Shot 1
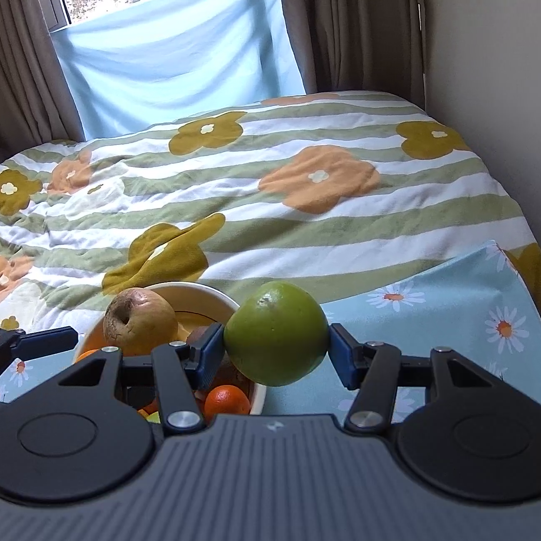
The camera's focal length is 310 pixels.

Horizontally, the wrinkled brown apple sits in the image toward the left.
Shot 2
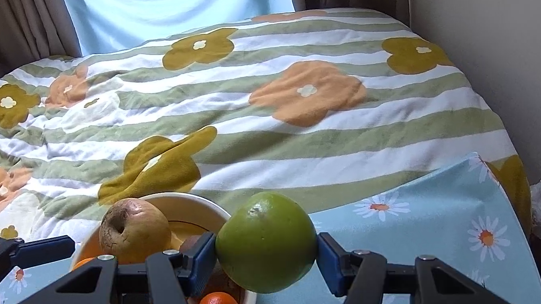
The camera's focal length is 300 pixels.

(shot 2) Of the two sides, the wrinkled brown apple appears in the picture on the left.
